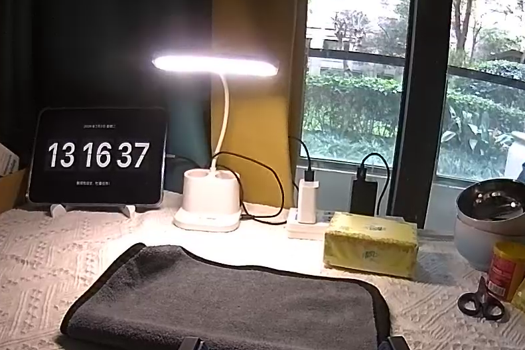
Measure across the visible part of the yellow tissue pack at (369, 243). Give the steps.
True size ≈ 12.0 cm
Edge pixels: (323, 237), (417, 251)
Size in the image = √((417 − 323)² + (251 − 237)²) = 95 px
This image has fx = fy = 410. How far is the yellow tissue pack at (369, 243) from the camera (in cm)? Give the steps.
Distance = focal length × true size / size in the image = 410 × 12.0 / 95 = 51.8 cm
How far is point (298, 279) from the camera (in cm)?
47.7
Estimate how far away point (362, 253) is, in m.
0.517
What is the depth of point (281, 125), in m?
0.619
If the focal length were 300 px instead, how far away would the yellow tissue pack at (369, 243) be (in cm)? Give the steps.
Distance = focal length × true size / size in the image = 300 × 12.0 / 95 = 37.9 cm
